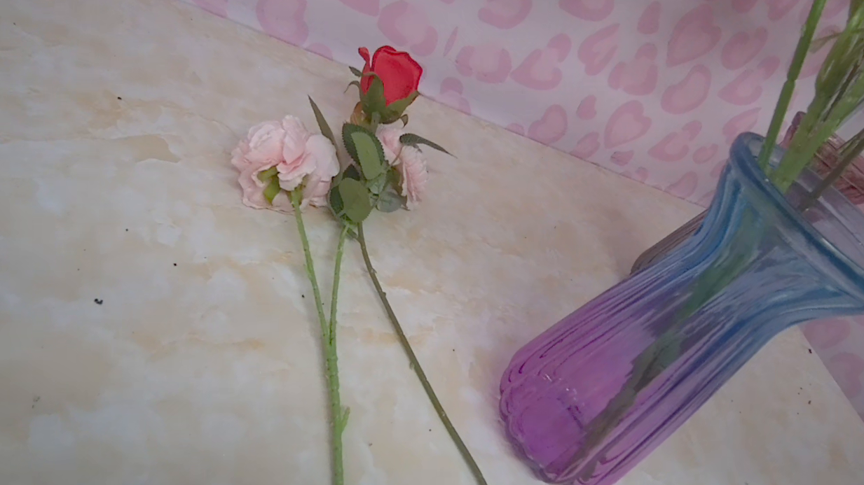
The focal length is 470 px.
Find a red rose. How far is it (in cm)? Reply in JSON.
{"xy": [395, 66], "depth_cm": 40.1}
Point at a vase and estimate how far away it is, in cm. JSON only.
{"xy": [783, 262], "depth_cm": 19.5}
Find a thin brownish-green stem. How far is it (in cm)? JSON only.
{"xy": [399, 332], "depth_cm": 34.7}
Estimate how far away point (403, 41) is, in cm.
57.3
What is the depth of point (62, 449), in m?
0.219
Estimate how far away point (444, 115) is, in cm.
58.2
